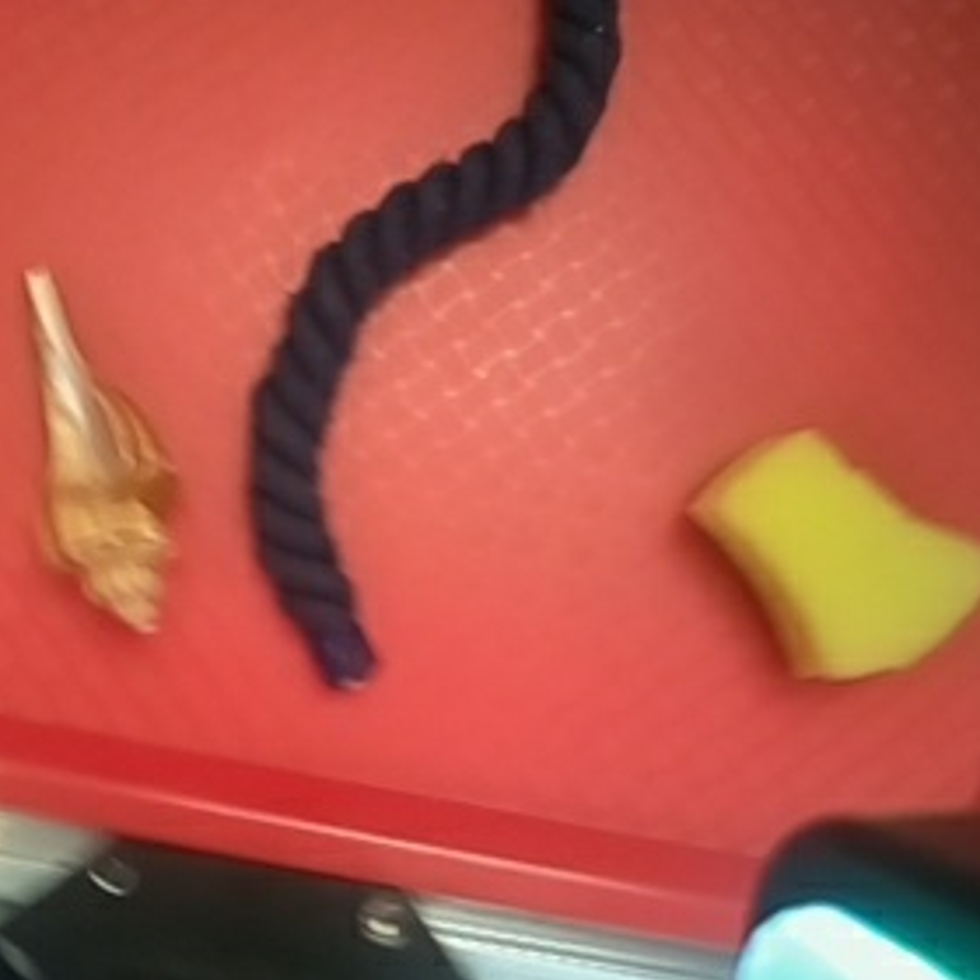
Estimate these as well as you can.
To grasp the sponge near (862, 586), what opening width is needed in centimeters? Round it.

4

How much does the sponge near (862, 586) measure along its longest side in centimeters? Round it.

6

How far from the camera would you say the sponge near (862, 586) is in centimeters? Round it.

23

